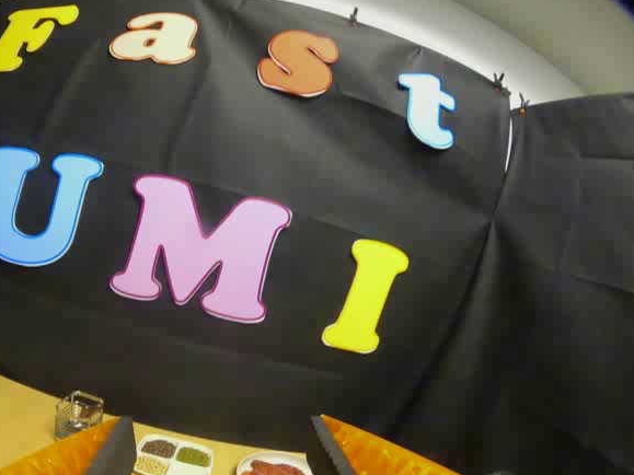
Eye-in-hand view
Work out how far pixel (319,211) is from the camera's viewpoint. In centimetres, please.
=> Roughly 79.3 cm from the viewpoint.
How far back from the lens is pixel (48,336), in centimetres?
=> Estimated at 60.9 cm.
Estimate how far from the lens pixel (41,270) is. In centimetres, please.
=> It's roughly 61.8 cm from the lens.
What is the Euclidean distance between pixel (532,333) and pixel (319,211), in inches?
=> Around 24.0 in, point to point.
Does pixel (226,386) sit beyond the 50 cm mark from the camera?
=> yes
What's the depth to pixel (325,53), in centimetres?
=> 83.5 cm, roughly.
